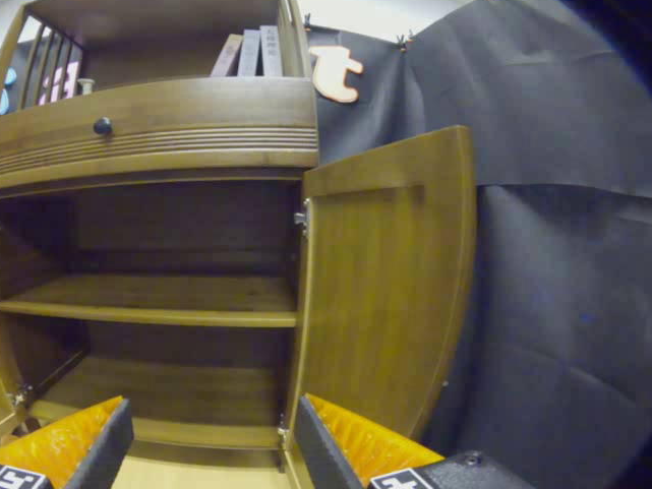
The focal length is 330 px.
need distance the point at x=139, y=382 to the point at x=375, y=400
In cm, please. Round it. approximately 60 cm
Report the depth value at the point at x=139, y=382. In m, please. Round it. approximately 0.57 m
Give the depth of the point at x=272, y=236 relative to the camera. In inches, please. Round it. approximately 29 in
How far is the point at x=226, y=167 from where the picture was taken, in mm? approximately 382 mm
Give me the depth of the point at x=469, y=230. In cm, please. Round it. approximately 15 cm
